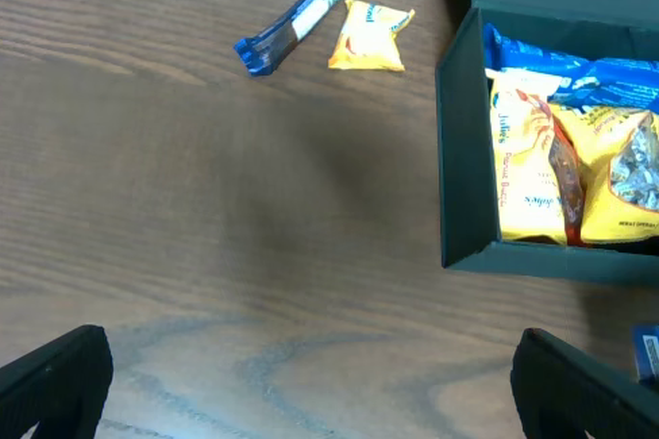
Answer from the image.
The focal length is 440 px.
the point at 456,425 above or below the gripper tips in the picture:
Below
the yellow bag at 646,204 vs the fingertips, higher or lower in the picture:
Higher
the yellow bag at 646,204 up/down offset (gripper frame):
6.5 cm down
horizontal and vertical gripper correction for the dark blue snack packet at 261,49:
3.8 cm left, then 2.3 cm up
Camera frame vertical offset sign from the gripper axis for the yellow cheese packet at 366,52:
Up
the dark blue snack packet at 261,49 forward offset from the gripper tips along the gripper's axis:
29.9 cm
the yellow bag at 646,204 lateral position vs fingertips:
23.3 cm right
